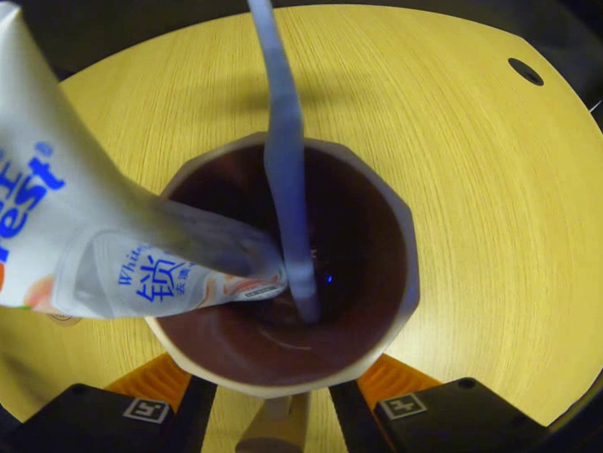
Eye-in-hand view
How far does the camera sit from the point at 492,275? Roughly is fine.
~0.14 m
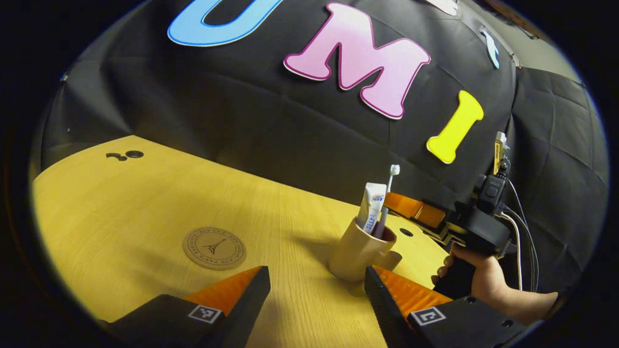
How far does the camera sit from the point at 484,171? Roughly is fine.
~0.59 m
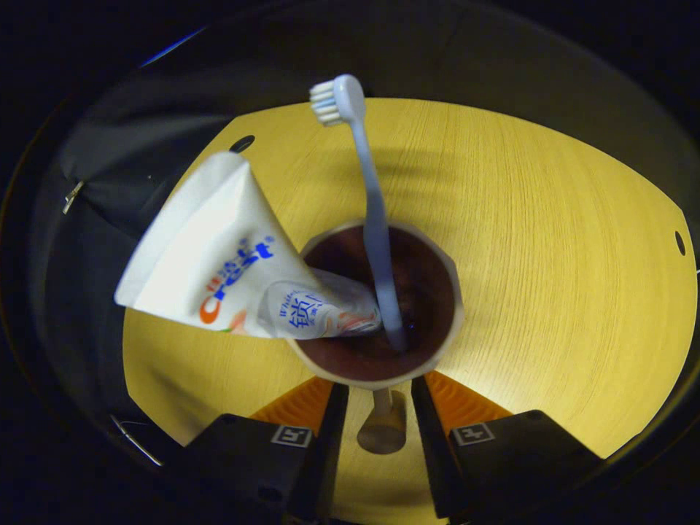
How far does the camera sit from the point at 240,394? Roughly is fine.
~0.19 m
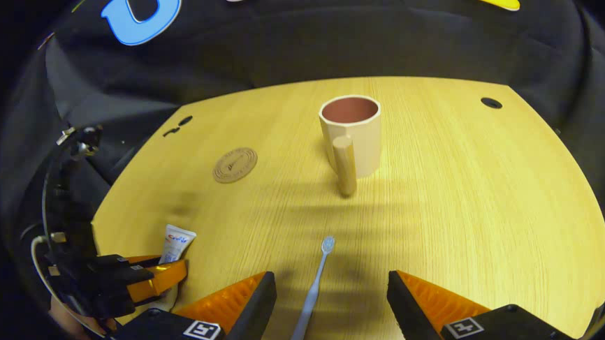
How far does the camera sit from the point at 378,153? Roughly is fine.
~0.29 m
